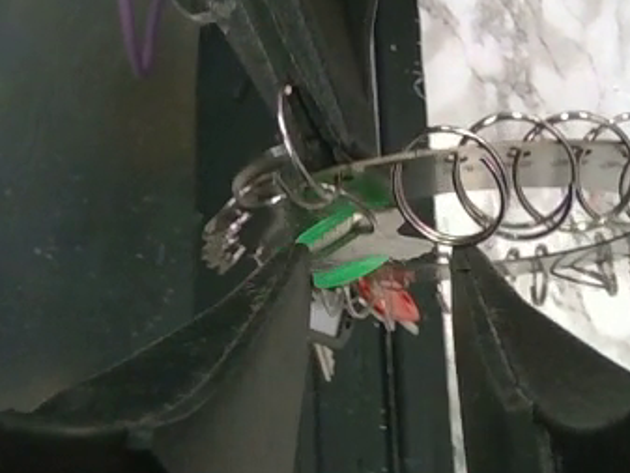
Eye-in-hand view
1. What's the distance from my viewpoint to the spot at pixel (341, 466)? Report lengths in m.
The depth is 0.428 m.
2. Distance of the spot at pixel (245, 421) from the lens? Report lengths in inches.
Estimated at 3.1 in.
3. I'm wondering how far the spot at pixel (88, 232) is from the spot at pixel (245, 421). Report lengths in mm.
Looks like 481 mm.
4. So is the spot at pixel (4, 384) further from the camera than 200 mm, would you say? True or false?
true
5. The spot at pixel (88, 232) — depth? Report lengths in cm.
Roughly 53.6 cm from the viewpoint.
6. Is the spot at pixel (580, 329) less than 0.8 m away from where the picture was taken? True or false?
true
